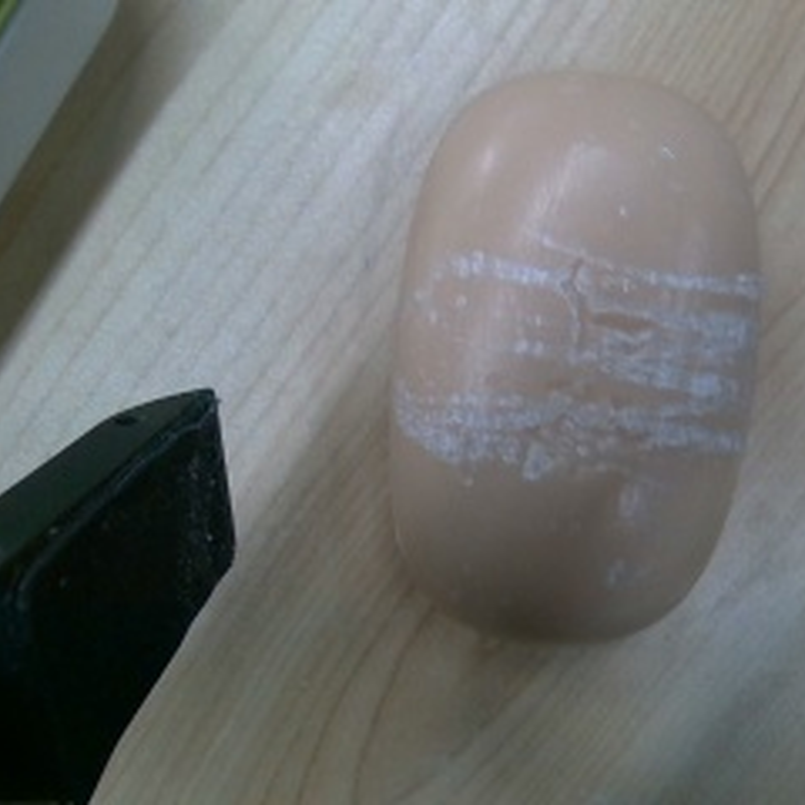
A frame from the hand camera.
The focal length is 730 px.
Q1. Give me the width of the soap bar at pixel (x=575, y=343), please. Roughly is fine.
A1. 0.05 meters

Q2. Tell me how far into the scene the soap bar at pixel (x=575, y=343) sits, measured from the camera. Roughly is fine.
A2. 0.11 meters

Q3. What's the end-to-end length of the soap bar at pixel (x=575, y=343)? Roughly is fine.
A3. 0.09 meters

